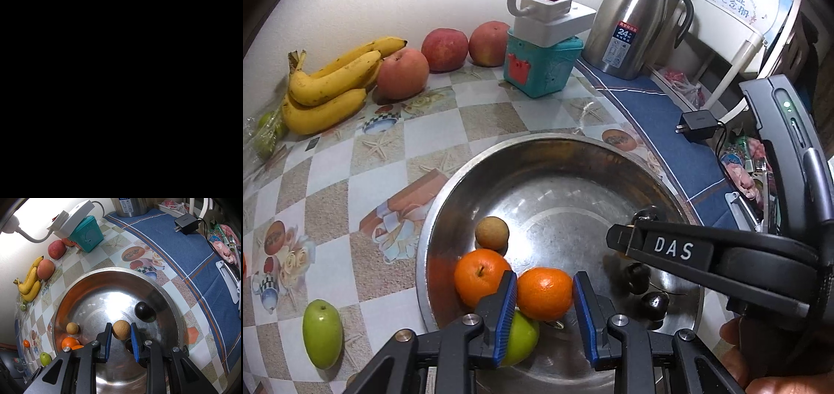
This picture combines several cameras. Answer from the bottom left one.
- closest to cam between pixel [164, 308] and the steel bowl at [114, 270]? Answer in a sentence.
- When pixel [164, 308] and the steel bowl at [114, 270] are compared by distance to the camera, the closer is pixel [164, 308].
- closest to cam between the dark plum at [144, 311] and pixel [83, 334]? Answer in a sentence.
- When the dark plum at [144, 311] and pixel [83, 334] are compared by distance to the camera, the closer is the dark plum at [144, 311].
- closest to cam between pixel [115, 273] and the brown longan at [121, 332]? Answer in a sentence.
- When pixel [115, 273] and the brown longan at [121, 332] are compared by distance to the camera, the closer is the brown longan at [121, 332].
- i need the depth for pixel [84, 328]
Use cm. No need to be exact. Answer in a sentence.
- The range from the camera to pixel [84, 328] is 17 centimeters.
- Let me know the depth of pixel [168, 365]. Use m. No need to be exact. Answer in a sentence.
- The camera sees pixel [168, 365] at a depth of 0.06 meters.
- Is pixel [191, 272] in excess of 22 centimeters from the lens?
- No
